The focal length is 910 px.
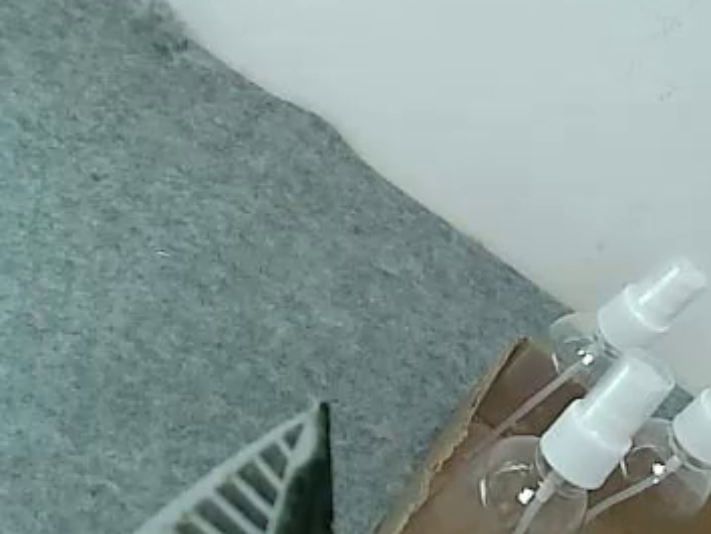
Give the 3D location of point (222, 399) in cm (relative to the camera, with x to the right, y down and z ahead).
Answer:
(-5.5, 5.6, 38.3)

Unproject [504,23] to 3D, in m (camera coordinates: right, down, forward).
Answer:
(0.077, -0.125, 0.472)

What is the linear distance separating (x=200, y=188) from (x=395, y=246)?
111mm

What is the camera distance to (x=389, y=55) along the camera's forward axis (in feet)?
1.649

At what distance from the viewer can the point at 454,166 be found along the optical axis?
524mm

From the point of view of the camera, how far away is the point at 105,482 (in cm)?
33.6

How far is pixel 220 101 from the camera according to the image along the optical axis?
50.9 centimetres

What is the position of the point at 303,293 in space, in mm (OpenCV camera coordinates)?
(-25, 13, 445)

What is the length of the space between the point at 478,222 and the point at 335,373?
0.161 meters

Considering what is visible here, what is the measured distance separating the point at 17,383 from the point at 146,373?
0.160 feet

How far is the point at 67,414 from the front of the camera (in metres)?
0.347

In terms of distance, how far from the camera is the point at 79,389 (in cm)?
35.6

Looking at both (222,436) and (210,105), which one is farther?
(210,105)

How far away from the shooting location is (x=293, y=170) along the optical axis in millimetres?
498

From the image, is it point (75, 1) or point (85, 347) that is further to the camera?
point (75, 1)

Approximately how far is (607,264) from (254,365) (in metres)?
0.231

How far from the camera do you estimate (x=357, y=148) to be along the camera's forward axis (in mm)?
538

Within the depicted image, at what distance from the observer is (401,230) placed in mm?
515

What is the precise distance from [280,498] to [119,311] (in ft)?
0.962

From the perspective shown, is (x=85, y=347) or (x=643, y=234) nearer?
(x=85, y=347)

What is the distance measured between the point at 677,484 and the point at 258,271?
0.215m
